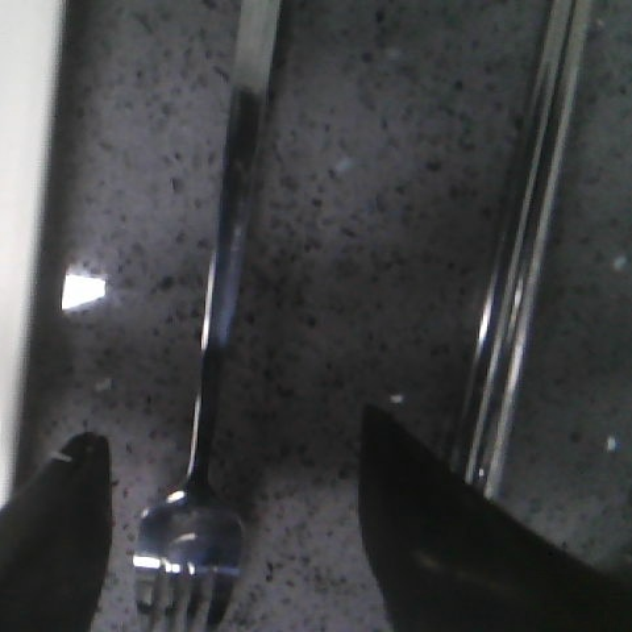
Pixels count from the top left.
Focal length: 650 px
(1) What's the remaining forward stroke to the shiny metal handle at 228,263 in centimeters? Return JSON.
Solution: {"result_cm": 4.2}
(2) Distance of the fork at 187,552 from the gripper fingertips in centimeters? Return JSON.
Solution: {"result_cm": 5.2}
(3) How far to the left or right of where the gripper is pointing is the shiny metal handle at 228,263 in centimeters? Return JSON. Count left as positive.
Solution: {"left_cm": 0.3}
